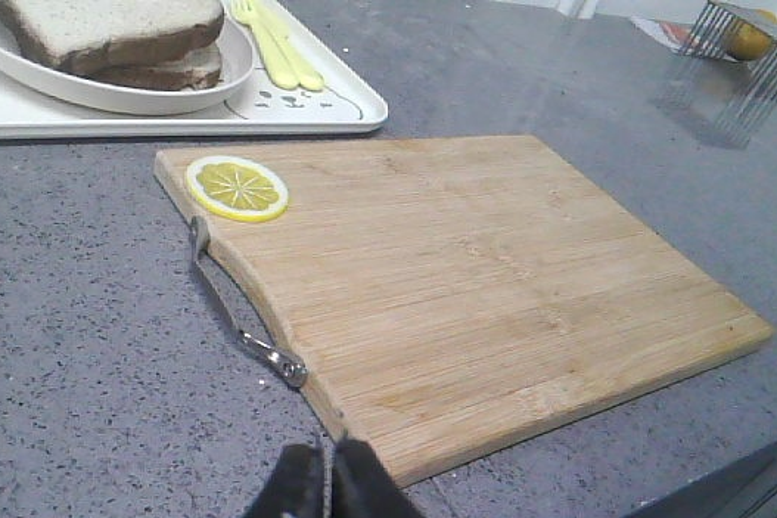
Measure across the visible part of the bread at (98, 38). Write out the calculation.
True span: about 12.2 cm
Endpoints: (16, 38), (215, 38)
Span in the image = 215 - 16 = 199 px
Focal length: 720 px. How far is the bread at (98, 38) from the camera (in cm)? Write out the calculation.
Depth = focal length * true span / span in the image = 720 * 12.2 / 199 = 44.1 cm
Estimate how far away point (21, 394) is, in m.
0.288
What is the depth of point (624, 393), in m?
0.376
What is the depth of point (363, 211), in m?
0.430
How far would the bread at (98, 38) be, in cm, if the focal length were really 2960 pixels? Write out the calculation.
Depth = focal length * true span / span in the image = 2960 * 12.2 / 199 = 181.5 cm
